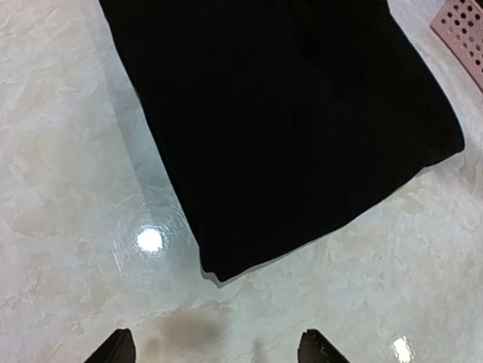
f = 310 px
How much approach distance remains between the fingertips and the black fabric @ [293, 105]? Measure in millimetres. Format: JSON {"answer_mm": 170}
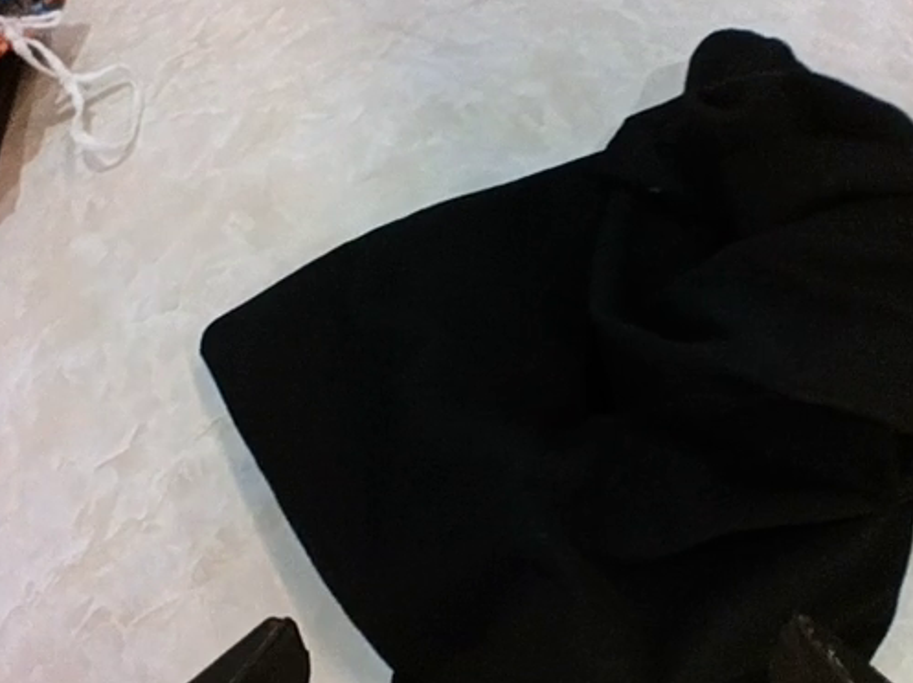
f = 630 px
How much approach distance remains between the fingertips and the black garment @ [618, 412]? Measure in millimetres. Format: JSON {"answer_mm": 110}
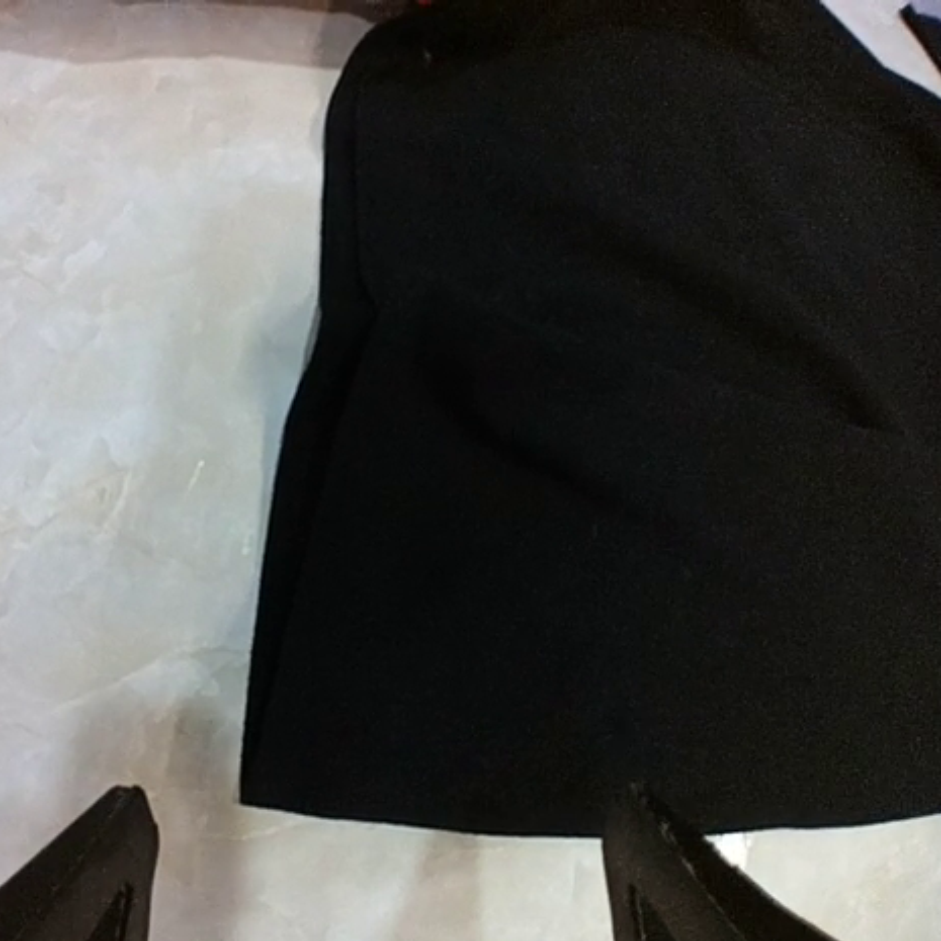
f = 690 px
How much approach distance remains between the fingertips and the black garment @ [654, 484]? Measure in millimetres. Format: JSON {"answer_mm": 93}
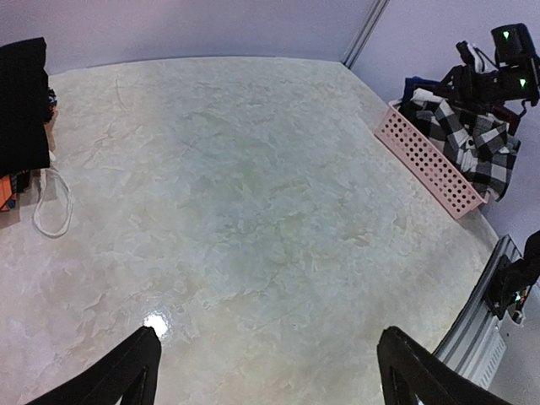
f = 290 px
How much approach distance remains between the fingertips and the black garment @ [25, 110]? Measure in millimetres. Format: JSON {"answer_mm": 200}
